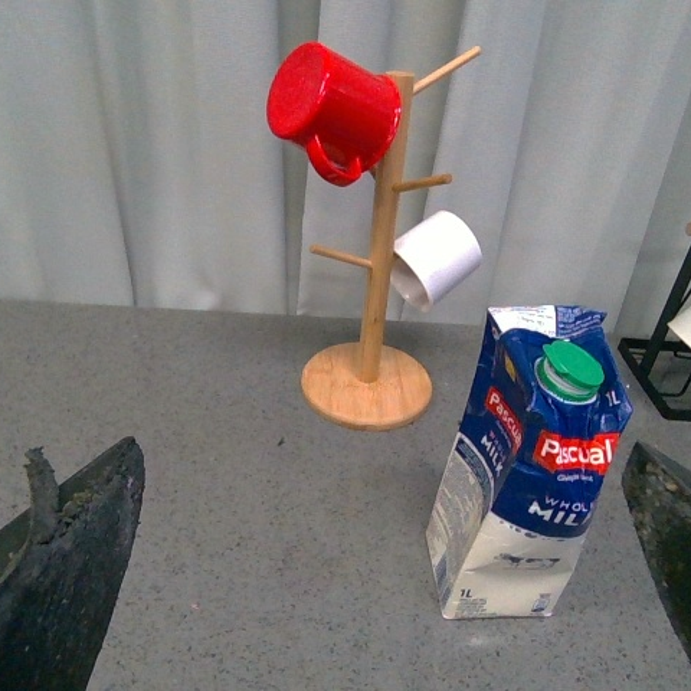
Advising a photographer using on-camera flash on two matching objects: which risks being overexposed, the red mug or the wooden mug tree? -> The red mug
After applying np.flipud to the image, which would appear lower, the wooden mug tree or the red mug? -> The red mug
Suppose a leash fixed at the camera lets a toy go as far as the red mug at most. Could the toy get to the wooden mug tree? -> No
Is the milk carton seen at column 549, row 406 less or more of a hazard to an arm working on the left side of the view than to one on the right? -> Less
